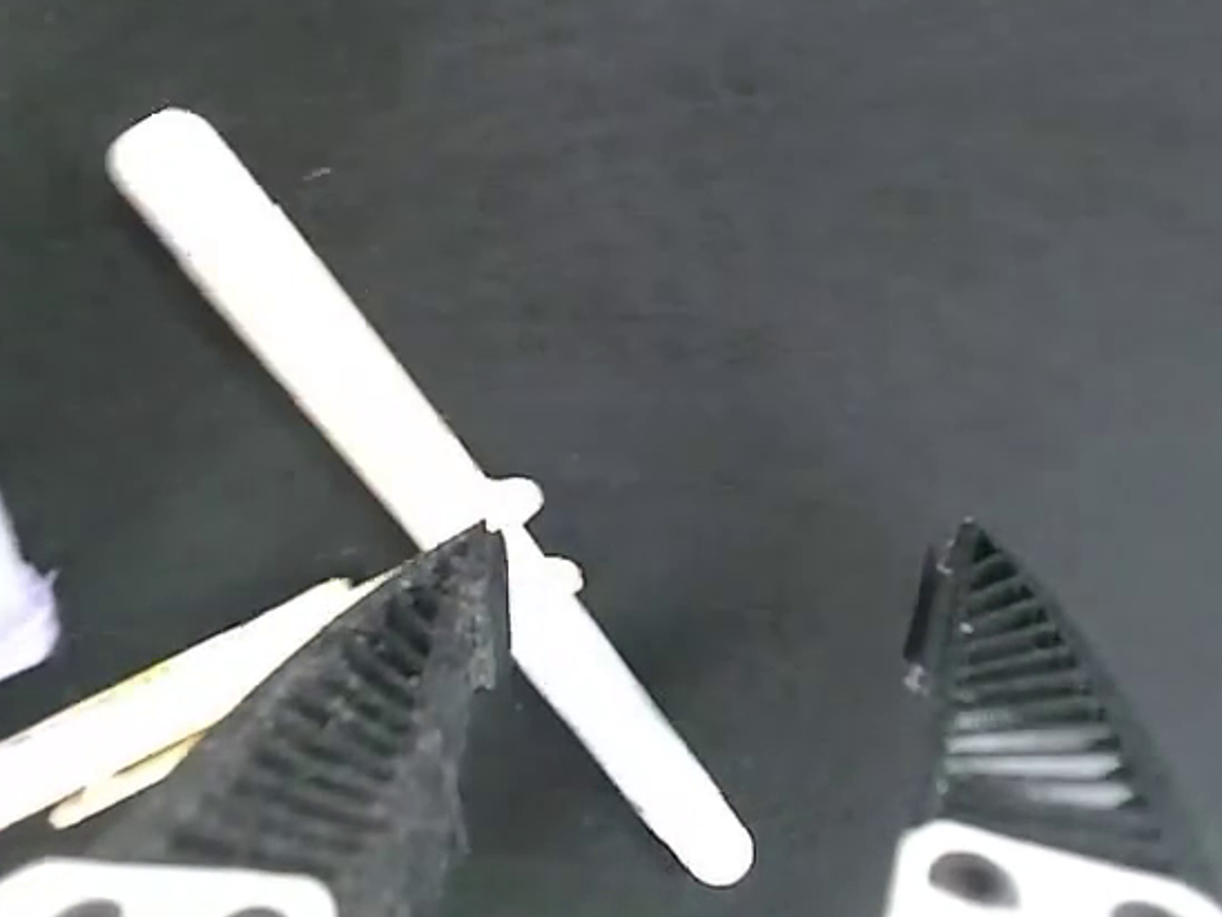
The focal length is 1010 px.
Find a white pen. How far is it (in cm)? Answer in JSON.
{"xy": [382, 438], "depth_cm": 15.0}
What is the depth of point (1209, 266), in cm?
19.8
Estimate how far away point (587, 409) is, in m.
0.165
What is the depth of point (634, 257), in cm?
16.2
